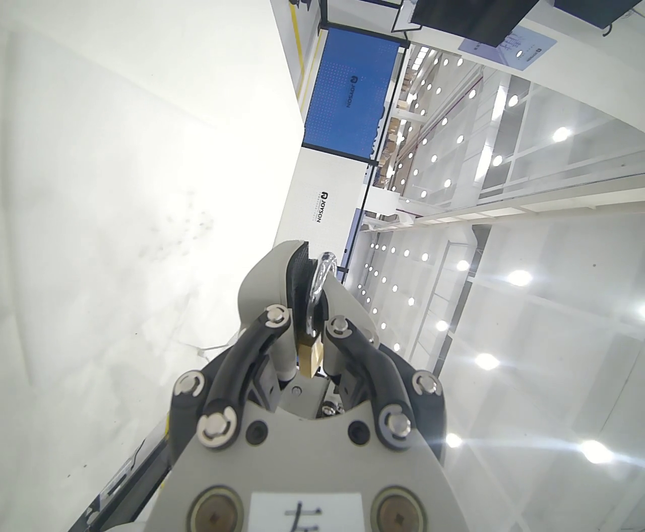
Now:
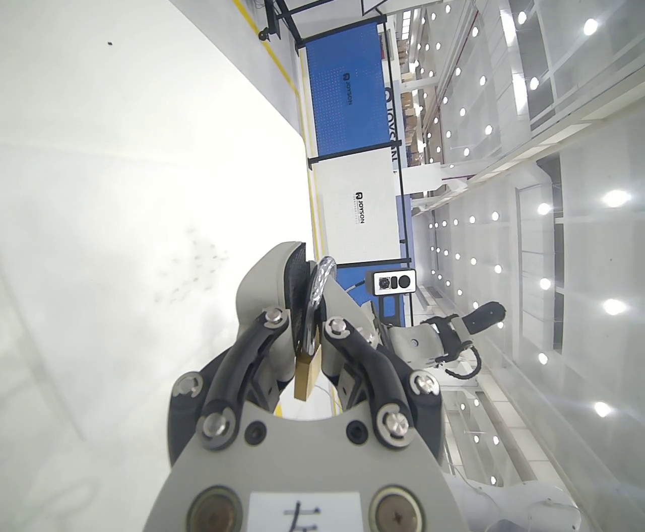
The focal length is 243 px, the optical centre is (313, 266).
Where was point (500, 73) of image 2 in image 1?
[476, 139]
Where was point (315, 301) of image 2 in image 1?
moved
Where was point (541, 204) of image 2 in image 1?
[462, 260]
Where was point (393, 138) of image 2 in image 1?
[372, 156]
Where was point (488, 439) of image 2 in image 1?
hidden
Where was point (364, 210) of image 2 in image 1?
[323, 211]
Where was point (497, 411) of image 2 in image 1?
hidden
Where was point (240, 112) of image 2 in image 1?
[269, 86]
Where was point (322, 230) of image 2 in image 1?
hidden
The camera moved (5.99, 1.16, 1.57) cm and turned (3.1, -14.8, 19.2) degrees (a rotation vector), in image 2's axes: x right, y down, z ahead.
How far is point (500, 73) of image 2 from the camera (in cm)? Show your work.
In image 1: (476, 139)
Lens distortion: too large to triangulate
Depth ≈ 379.8 cm
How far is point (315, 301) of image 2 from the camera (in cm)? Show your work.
In image 1: it moved, so can't triangulate
Depth ≈ 11.2 cm
